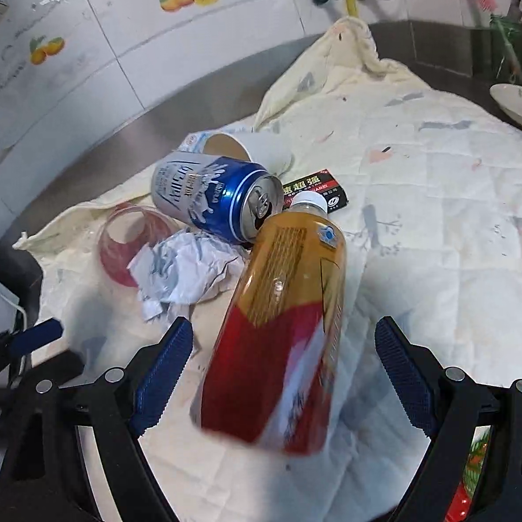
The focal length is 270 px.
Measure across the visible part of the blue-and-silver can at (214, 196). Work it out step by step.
Physical size: about 6.1 cm
Edge pixels: (200, 229), (232, 158)
Apparent size = sqrt((232 - 200)^2 + (229 - 158)^2) = 78 px
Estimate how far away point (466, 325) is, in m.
0.148
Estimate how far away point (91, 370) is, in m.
0.208
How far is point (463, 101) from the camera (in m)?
0.315
